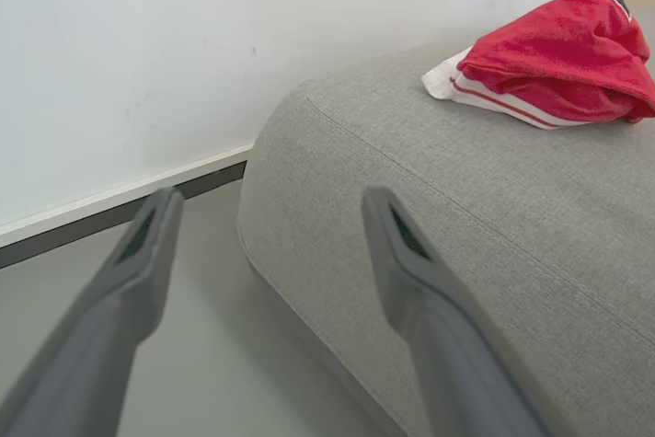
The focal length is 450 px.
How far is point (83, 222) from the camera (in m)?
0.67
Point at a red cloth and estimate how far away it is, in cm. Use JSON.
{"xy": [560, 59], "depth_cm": 36.4}
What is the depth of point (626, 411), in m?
0.27
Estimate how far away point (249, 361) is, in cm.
56.9
